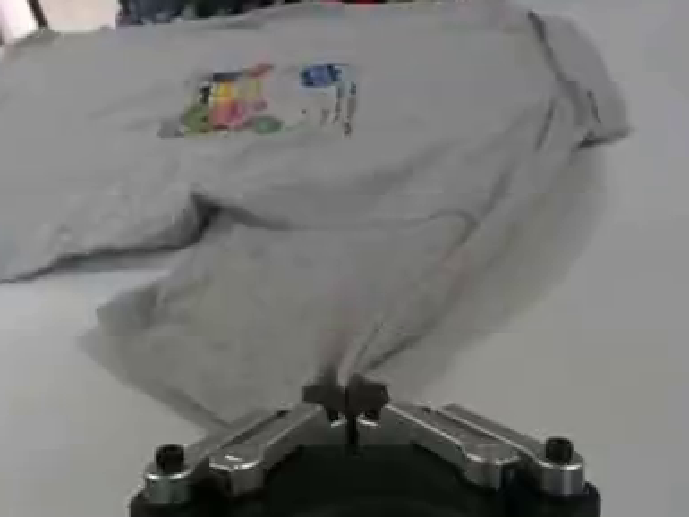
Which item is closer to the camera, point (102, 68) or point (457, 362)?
point (457, 362)

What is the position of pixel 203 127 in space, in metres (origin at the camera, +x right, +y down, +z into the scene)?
(-0.108, -0.099, 0.450)

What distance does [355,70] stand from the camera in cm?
50.3

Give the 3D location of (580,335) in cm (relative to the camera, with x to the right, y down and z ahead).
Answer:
(9.8, 3.2, 24.8)

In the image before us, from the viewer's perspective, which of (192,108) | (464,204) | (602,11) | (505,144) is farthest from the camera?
(602,11)

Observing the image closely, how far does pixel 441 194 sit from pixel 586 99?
5.76 inches

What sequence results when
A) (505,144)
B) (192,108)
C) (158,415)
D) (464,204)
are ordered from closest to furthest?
(158,415) → (464,204) → (505,144) → (192,108)

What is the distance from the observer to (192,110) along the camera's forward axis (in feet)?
1.578

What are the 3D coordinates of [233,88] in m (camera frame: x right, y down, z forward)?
(-0.095, -0.145, 0.507)

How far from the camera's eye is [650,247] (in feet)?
0.941

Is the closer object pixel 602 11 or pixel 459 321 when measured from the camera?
pixel 459 321

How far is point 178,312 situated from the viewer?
28.1cm

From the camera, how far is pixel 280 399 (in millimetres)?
232

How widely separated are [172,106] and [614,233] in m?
0.356

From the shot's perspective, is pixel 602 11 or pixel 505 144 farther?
pixel 602 11

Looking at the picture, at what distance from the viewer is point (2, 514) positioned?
207 mm

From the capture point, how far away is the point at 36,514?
0.206m

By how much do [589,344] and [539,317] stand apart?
2.4 centimetres

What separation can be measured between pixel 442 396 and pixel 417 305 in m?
0.048

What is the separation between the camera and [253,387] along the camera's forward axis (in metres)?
0.239

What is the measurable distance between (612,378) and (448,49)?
0.370 m

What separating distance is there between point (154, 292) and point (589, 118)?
291mm

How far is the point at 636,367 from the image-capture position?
231mm
